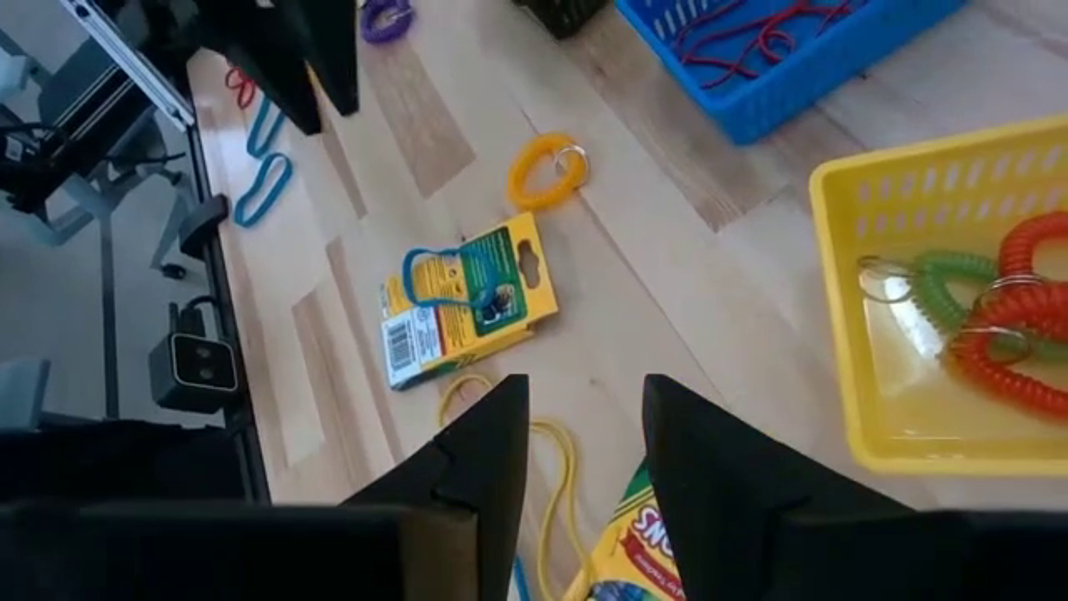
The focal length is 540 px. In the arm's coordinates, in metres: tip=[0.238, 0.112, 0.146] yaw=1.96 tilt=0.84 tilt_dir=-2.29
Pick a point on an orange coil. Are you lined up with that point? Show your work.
Orange coil: pixel (1028, 309)
Where the gripper would land if it went straight down: (718, 460)
Offset right in the picture ≈ 0.115 m
Offset up in the picture ≈ 0.045 m
Picture right, in the arm's axes = (cos(yaw), sin(yaw)) = (cos(1.96), sin(1.96)) = (-0.379, 0.925)
Picture up, in the arm's axes = (-sin(yaw), cos(yaw)) = (-0.925, -0.379)
Move = offset right × picture right + offset up × picture up = 0.115 × (-0.379, 0.925) + 0.045 × (-0.925, -0.379) = (-0.085, 0.089) m
Goal = tip + move = (0.238, 0.112) + (-0.085, 0.089) = (0.153, 0.201) m
Length of the move = √((-0.085)² + 0.089²) = 0.123 m
Lined up (within 0.02 m)? 0.123 ≥ 0.02, so no
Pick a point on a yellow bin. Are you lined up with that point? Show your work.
Yellow bin: pixel (937, 194)
Where the gripper would land if it went straight down: (718, 460)
Offset right in the picture ≈ 0.098 m
Offset up in the picture ≈ 0.093 m
Picture right, in the arm's axes = (cos(yaw), sin(yaw)) = (cos(1.96), sin(1.96)) = (-0.379, 0.925)
Picture up, in the arm's axes = (-sin(yaw), cos(yaw)) = (-0.925, -0.379)
Move = offset right × picture right + offset up × picture up = 0.098 × (-0.379, 0.925) + 0.093 × (-0.925, -0.379) = (-0.123, 0.055) m
Goal = tip + move = (0.238, 0.112) + (-0.123, 0.055) = (0.115, 0.167) m
Length of the move = √((-0.123)² + 0.055²) = 0.135 m
Lined up (within 0.02 m)? 0.135 ≥ 0.02, so no
